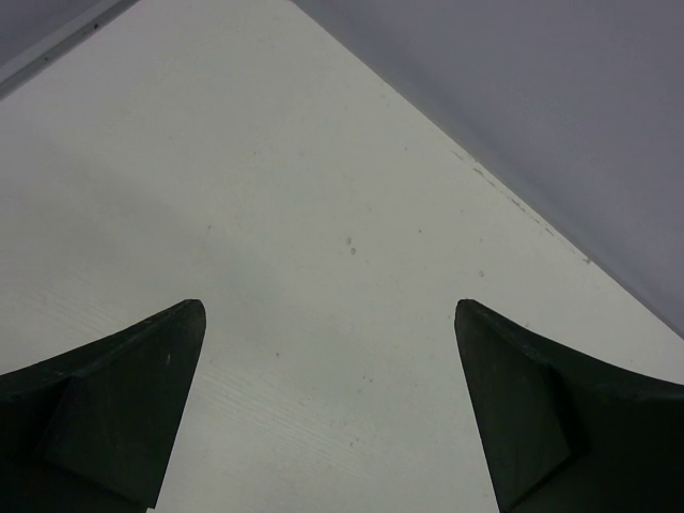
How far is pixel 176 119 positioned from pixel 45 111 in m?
0.097

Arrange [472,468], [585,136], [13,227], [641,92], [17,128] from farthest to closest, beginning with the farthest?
[585,136] → [641,92] → [472,468] → [17,128] → [13,227]

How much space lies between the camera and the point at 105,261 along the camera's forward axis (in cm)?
30.7

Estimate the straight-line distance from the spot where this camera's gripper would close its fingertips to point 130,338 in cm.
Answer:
6.4

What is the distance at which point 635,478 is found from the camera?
0.059 metres

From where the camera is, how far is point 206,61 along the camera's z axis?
406mm

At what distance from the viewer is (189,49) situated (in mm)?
401

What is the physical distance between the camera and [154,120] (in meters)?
0.360

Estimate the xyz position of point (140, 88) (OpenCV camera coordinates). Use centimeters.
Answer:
(-18.3, -15.1, 36.3)

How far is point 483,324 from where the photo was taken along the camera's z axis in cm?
12.0

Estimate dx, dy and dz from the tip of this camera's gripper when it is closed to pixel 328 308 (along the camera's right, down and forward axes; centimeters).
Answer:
(-1.1, 2.1, 24.0)

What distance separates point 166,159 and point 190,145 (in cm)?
2.7

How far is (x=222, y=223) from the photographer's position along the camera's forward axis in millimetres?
362

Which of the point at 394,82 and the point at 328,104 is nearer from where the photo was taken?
the point at 328,104

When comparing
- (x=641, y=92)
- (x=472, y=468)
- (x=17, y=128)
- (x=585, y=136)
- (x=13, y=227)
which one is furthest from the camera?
(x=585, y=136)

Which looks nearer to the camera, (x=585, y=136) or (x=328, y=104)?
(x=328, y=104)

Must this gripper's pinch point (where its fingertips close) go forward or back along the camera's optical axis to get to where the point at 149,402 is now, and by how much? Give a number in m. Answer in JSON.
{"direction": "back", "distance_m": 0.038}

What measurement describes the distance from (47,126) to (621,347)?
2.418ft

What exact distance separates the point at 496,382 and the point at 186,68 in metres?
0.404

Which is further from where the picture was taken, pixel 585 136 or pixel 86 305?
pixel 585 136

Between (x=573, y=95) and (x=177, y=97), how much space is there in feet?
1.447

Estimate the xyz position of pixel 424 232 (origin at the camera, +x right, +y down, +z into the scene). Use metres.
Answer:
(0.088, -0.032, 0.482)

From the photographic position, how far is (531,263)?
565 mm

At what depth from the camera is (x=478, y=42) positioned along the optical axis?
48.5cm

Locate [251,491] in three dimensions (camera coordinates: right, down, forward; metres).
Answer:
(-0.072, 0.172, 0.308)

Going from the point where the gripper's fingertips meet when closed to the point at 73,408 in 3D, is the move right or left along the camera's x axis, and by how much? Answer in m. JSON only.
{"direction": "left", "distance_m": 0.046}

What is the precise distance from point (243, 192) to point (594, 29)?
15.67 inches
